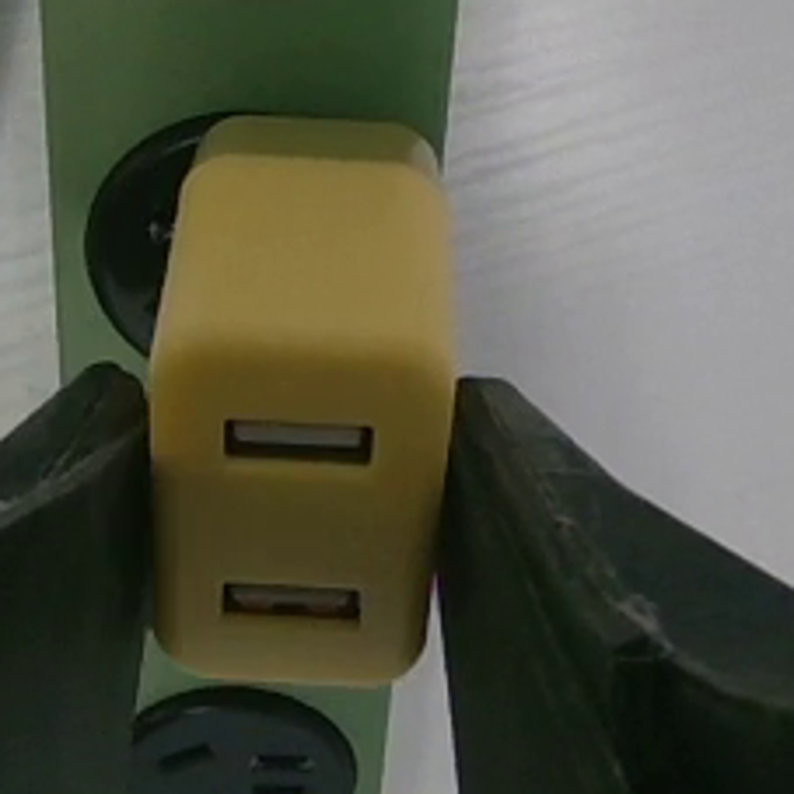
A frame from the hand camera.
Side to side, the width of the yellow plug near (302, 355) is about 1.0 inches.
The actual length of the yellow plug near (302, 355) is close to 2.2 inches.
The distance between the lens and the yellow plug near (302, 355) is 4.5 inches.
